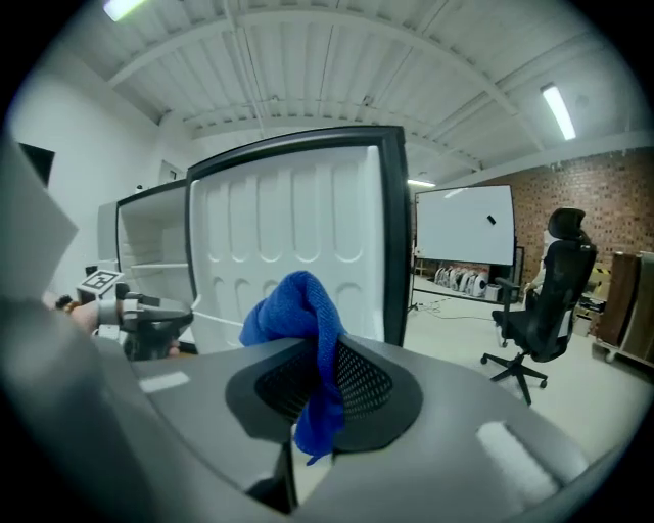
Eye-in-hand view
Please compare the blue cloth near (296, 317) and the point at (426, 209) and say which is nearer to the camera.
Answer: the blue cloth near (296, 317)
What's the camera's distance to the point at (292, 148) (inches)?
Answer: 7.9 inches
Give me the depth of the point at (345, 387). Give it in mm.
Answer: 81 millimeters
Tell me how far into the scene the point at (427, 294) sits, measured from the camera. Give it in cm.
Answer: 270.9 centimeters
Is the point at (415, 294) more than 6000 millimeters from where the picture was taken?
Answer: no
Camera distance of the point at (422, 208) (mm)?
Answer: 1831 millimeters
